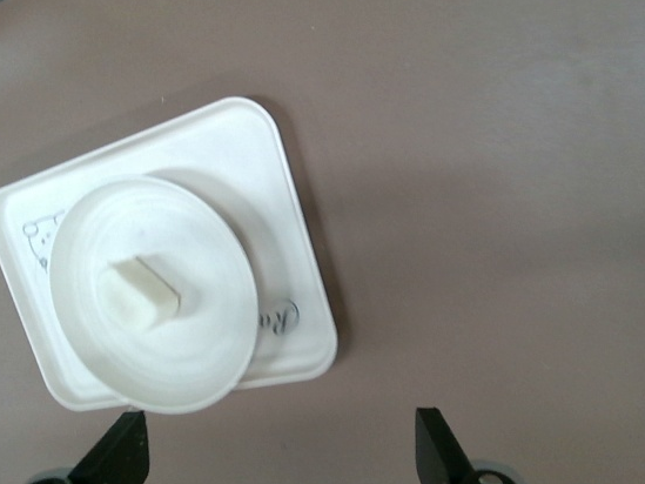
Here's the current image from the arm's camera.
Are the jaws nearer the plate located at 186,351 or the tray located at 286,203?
The tray.
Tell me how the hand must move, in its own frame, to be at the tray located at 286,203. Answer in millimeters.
Left 7 millimeters, up 75 millimeters, forward 193 millimeters.
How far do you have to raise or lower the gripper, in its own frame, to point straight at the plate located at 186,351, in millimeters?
Down 56 millimeters.
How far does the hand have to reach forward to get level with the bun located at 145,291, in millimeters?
195 millimeters.
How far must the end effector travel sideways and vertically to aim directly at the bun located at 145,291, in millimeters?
Left 118 millimeters, up 6 millimeters.
